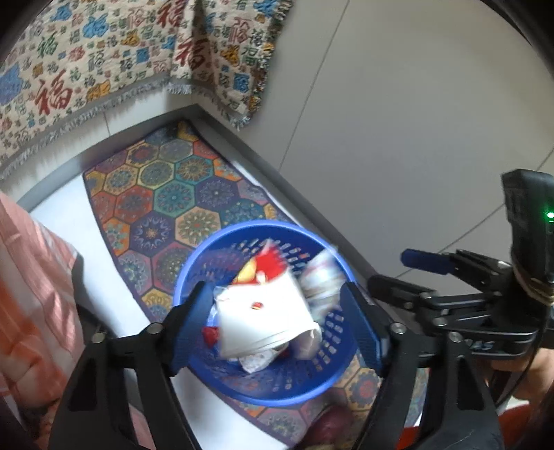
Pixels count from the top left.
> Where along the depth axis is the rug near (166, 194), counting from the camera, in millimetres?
590 millimetres, roughly.
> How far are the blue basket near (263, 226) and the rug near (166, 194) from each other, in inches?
Approximately 17.0 inches.
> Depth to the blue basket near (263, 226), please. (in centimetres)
I'd estimate 31.7 centimetres.
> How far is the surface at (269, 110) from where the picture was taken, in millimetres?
472 millimetres or so.
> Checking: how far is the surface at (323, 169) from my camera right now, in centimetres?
It's 46.8 centimetres away.
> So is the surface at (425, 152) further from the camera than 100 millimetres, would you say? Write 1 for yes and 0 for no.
1
